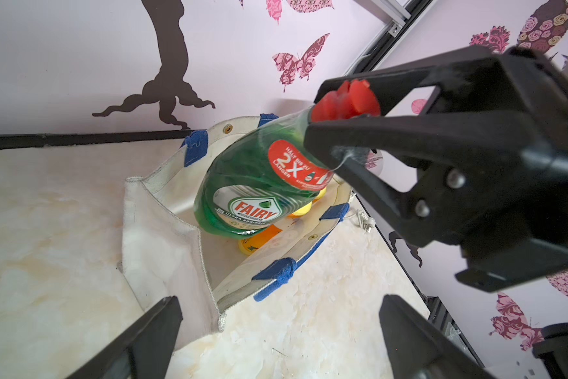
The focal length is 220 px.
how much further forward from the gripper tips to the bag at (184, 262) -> Looks like 3.6 in.
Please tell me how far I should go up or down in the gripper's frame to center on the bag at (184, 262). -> It's 2.6 in down in the gripper's frame.
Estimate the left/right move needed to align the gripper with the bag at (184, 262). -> 3.5 in to the left, roughly.
